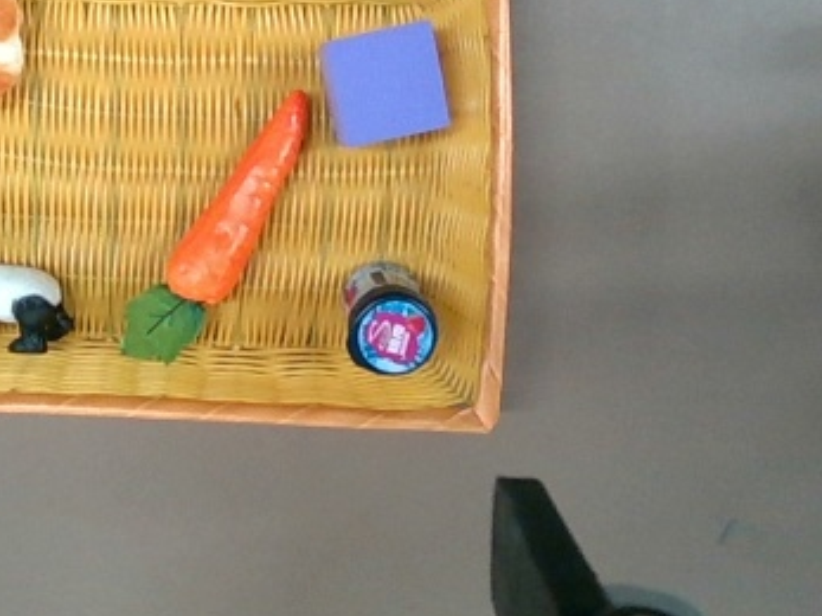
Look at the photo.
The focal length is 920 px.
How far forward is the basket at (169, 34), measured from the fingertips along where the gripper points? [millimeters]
Approx. 418 millimetres.
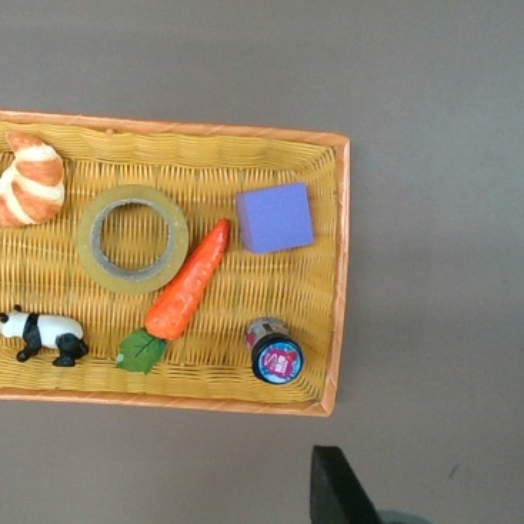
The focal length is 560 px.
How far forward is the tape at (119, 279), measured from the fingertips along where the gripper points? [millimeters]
Approx. 392 millimetres.
